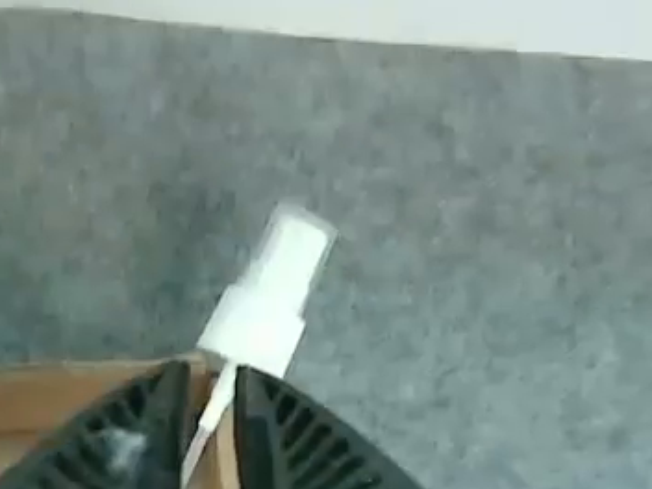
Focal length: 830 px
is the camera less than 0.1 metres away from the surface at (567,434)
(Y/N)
N
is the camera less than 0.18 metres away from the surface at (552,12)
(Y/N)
N
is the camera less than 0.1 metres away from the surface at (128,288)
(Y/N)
N
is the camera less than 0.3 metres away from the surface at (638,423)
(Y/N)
Y
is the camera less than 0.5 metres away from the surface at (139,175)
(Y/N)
Y
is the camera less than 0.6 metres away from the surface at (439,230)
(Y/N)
Y
